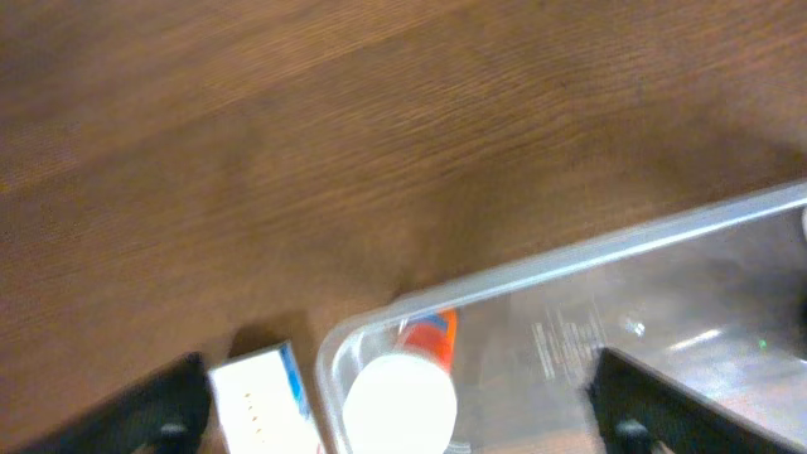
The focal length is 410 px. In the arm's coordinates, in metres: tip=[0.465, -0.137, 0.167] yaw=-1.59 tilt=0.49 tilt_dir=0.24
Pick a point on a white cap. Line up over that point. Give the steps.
White cap: at (399, 414)
Going straight down, the gripper lands at: (439, 284)
Error right in the image: about -0.006 m
Error up in the image: about -0.025 m
Image right, in the arm's axes = (cos(yaw), sin(yaw)) = (cos(-1.59), sin(-1.59)) = (-0.019, -1.000)
Image up, in the arm's axes = (-sin(yaw), cos(yaw)) = (1.000, -0.019)
Move = error right * image right + error up * image up = -0.006 * (-0.019, -1.000) + (-0.025) * (1.000, -0.019) = (-0.025, 0.006) m
Target = tip + move = (0.465, -0.137) + (-0.025, 0.006) = (0.440, -0.131) m
Length of the move = sqrt((-0.025)^2 + 0.006^2) = 0.026 m
Already lined up (within 0.02 m)? 0.026 >= 0.02, so no
